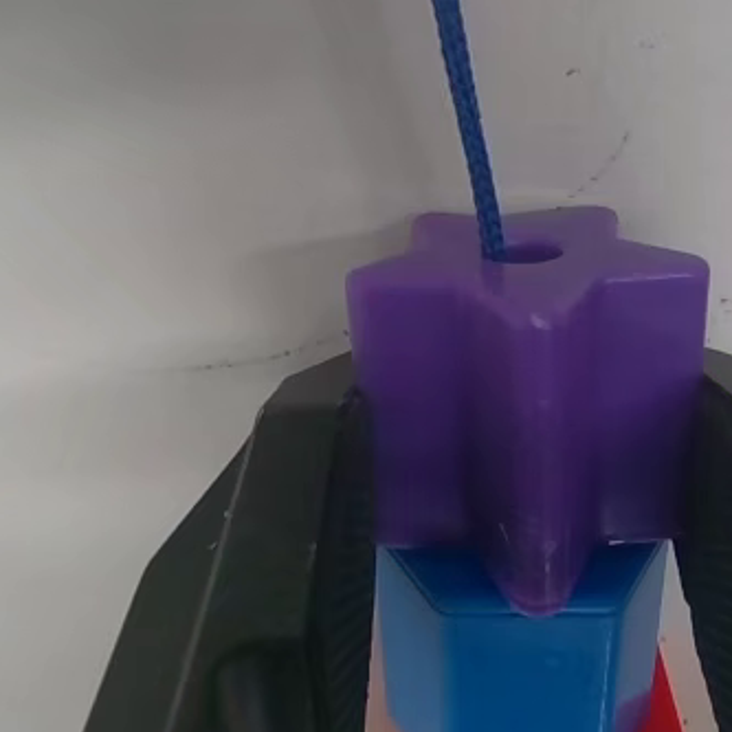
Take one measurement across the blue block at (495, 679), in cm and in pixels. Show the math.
True size ~ 3.1 cm
Edges: (387, 682), (651, 676)
Size in the image = sqrt((651 - 387)**2 + (682 - 676)**2) = 264 px
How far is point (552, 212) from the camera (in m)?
0.09
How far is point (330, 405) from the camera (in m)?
0.08
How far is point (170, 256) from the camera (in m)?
0.10
